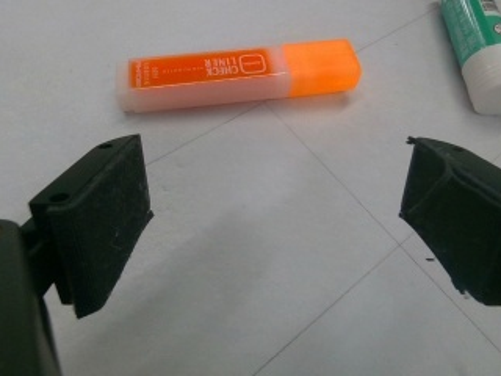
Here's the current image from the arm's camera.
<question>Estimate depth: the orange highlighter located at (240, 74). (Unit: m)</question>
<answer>0.156 meters.</answer>
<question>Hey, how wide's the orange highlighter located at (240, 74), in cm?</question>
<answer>2.4 centimeters.</answer>
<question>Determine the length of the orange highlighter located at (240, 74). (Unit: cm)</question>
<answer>11.3 centimeters.</answer>
